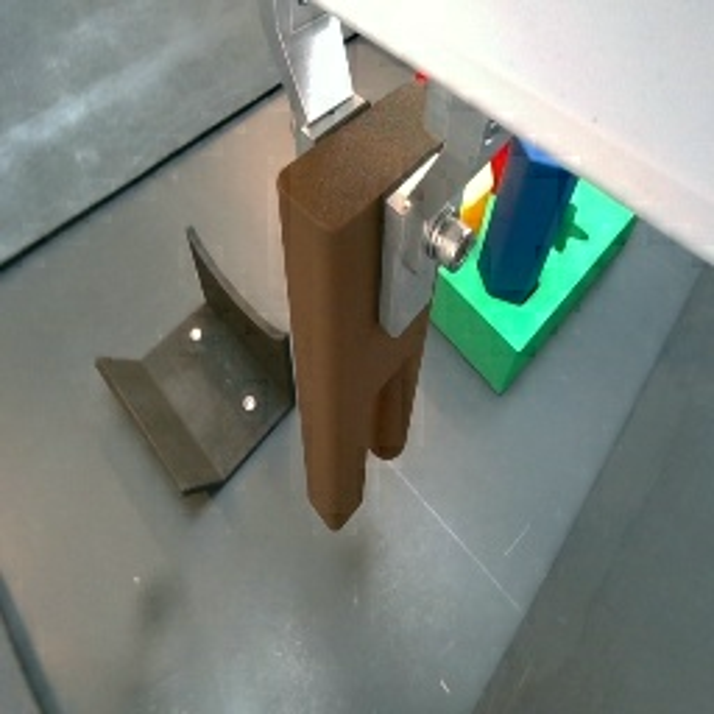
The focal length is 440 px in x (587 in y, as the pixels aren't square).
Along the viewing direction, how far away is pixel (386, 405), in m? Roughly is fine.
0.21 m
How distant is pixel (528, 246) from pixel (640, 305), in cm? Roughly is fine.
19 cm
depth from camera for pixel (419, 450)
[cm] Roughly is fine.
35 cm
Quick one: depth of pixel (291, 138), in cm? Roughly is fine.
53 cm
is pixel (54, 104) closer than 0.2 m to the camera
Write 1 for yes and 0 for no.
0
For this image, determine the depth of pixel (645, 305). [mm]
426 mm
